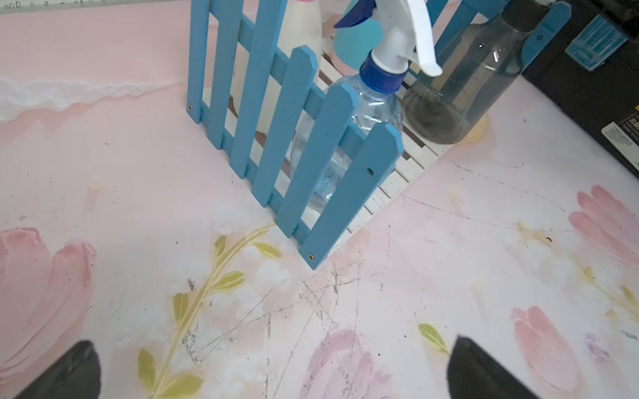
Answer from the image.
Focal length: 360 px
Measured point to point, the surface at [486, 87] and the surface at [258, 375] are 32.9 cm apart.
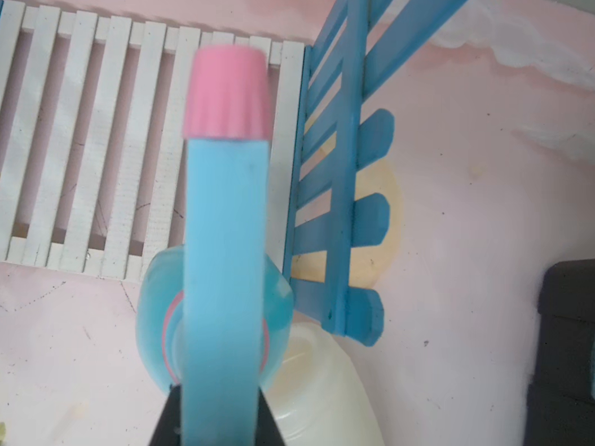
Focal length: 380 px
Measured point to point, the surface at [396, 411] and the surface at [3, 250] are 33.8 cm apart.
